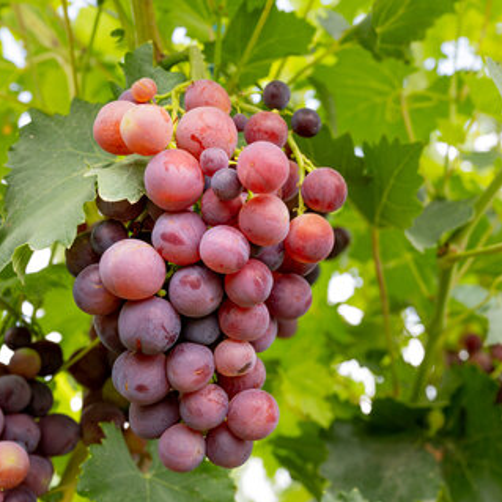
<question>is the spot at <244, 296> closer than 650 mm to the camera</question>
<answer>yes</answer>
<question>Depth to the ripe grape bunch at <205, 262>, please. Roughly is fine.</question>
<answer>436 mm</answer>
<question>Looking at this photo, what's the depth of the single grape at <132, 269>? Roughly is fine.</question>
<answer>428 mm</answer>
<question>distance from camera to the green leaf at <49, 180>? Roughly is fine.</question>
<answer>481 mm</answer>
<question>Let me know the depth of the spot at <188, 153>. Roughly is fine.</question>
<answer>445 mm</answer>
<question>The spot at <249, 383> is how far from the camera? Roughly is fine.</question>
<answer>470 mm</answer>
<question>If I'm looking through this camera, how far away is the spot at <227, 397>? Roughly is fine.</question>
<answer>461 mm</answer>
